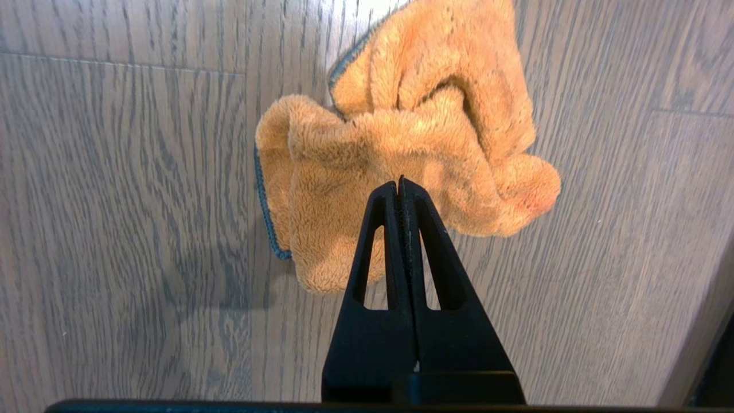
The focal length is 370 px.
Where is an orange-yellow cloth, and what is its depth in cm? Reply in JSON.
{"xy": [401, 143], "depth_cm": 17.6}
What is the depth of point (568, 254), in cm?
25.9
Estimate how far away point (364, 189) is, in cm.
20.0
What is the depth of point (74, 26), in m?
0.20
